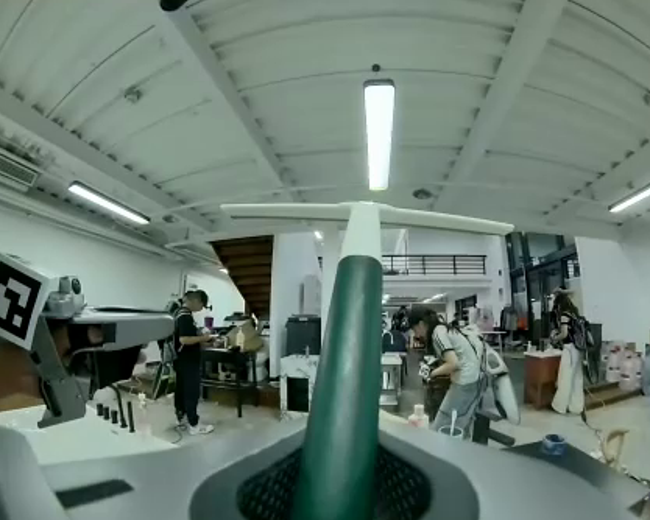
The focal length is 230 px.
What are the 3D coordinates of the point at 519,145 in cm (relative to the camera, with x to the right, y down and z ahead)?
(187.9, -121.0, 183.5)

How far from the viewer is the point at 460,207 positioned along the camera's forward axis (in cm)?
314.4

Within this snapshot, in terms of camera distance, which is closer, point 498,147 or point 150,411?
point 498,147

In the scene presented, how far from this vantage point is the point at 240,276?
4.83 meters

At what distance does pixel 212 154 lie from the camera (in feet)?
7.68

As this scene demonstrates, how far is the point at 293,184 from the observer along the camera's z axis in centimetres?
294.6

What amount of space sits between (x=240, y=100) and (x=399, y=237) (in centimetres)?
518.4

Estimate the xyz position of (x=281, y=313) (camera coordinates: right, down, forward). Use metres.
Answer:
(-0.716, 0.861, 3.719)

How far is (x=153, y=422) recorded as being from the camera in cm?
208.1

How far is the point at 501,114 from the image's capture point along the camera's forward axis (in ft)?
4.48

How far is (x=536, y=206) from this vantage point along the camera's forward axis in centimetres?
278.1

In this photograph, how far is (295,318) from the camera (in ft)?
11.47

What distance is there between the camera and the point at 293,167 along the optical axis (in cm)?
262.0

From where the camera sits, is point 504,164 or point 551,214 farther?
point 551,214

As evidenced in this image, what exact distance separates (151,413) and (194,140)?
3298 mm

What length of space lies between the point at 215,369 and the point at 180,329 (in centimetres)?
125.3

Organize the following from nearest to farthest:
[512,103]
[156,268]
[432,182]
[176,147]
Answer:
1. [512,103]
2. [176,147]
3. [432,182]
4. [156,268]

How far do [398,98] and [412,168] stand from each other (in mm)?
982

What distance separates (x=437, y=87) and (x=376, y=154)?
0.70 meters

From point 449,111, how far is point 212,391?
445.9 cm

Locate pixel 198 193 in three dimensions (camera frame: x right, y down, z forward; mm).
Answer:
(-1722, -940, 3052)

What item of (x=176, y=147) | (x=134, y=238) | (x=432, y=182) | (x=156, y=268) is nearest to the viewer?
(x=176, y=147)

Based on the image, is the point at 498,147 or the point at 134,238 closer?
the point at 498,147
